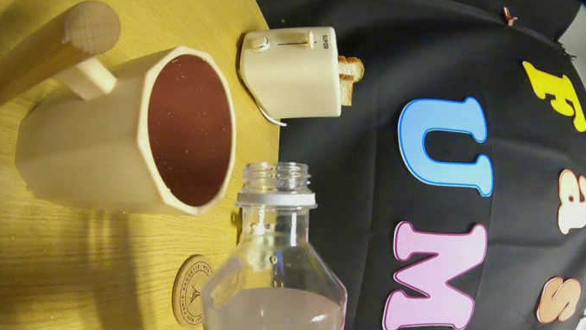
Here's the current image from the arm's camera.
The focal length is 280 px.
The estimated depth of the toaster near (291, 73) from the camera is 0.42 m.
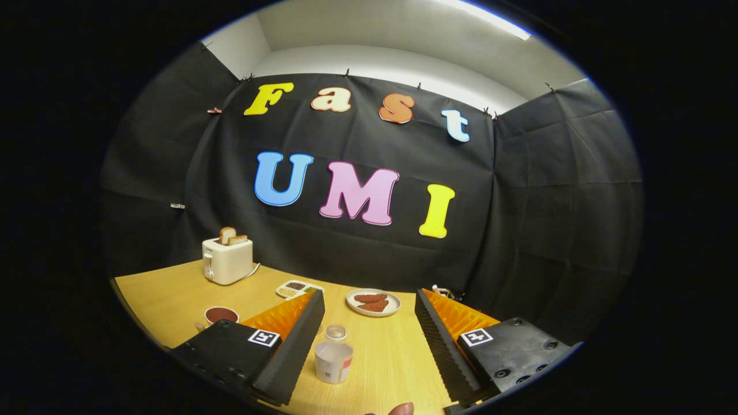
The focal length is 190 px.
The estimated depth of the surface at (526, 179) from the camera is 0.74 m.
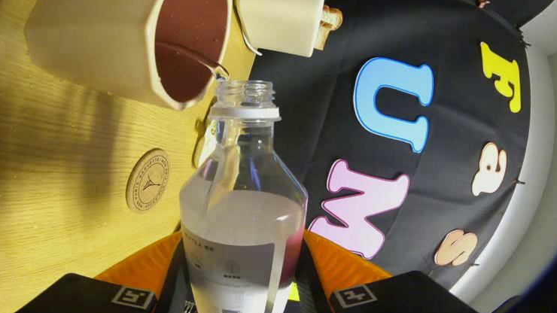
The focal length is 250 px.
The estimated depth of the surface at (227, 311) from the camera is 0.11 m.
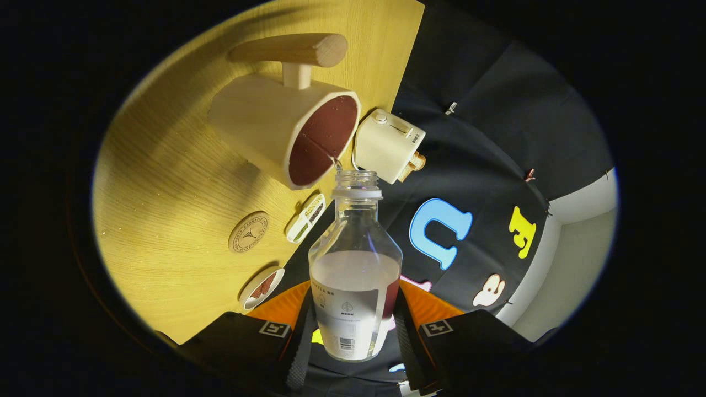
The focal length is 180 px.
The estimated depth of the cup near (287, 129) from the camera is 0.07 m.
